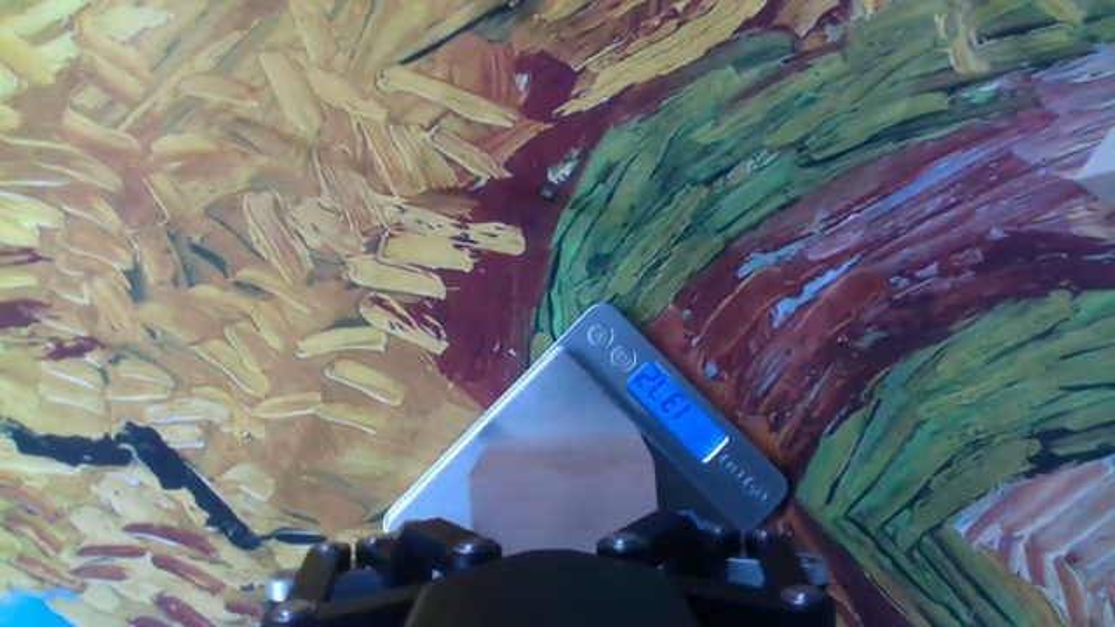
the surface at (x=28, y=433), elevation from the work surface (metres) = 0.000
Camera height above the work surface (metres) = 0.319
